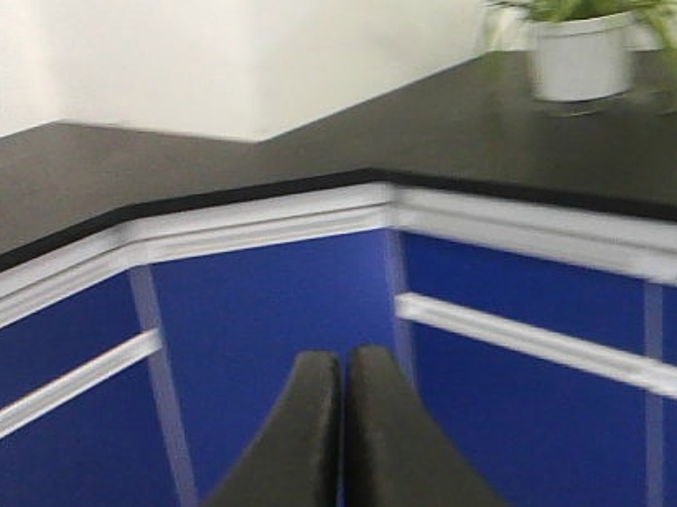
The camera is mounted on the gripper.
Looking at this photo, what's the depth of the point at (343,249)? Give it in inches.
46.6 in.
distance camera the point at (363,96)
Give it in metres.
1.530 m.
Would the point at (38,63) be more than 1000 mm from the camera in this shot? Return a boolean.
True
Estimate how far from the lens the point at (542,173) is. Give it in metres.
1.007 m.
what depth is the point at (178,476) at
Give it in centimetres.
134.1 cm.
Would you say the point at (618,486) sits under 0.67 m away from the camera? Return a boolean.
False
